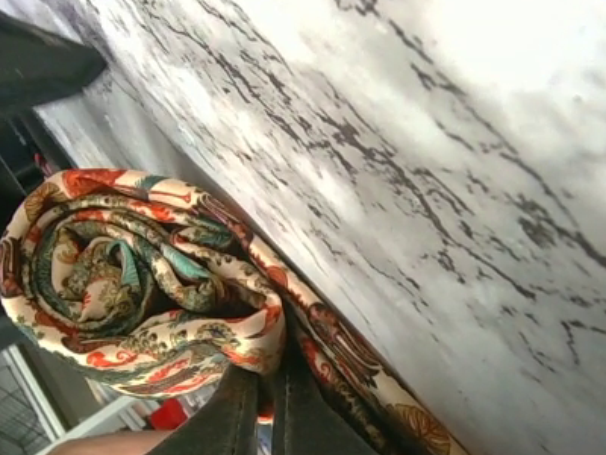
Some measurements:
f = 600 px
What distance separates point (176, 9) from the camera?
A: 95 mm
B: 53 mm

A

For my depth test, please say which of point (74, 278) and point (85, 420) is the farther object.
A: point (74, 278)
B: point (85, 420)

B

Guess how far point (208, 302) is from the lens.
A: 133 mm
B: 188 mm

A

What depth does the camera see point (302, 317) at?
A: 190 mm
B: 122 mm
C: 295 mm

B

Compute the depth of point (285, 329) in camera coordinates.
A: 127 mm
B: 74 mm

A

